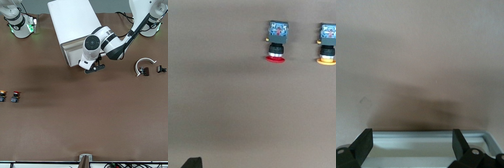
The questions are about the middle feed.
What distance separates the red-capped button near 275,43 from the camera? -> 48.1cm.
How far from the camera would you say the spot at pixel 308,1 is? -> I'd estimate 45.9cm.
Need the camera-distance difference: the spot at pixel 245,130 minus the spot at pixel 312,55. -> Around 8.9cm deeper.
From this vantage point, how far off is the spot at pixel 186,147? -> Somewhere near 62.5cm.
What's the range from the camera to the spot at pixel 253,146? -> It's 59.9cm away.
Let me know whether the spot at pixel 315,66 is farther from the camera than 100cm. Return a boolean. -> False
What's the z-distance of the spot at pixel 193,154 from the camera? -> It's roughly 63.0cm from the lens.
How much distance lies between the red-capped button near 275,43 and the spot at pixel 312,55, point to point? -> Estimated: 8.1cm.
